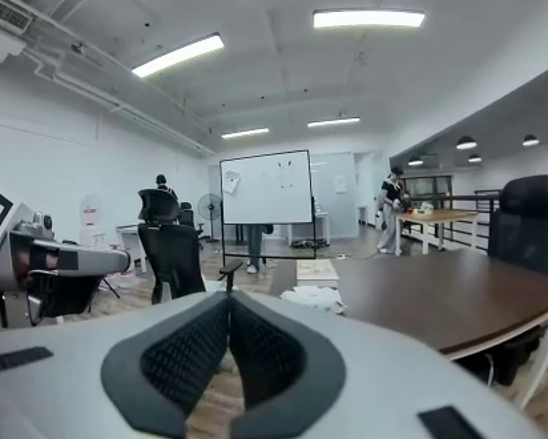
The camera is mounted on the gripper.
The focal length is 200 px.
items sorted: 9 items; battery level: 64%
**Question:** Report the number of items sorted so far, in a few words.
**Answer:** 9 items

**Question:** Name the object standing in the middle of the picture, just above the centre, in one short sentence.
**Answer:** It is a whiteboard on a black frame.

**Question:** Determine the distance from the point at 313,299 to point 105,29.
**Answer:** That's roughly 3.79 metres.

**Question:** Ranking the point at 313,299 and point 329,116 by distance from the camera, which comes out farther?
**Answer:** Point 329,116 is further away.

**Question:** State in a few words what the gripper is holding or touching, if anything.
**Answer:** Nothing, it's empty.

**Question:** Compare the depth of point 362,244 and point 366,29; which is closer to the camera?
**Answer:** It looks like point 366,29 is nearer.

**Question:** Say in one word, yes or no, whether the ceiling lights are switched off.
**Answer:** No

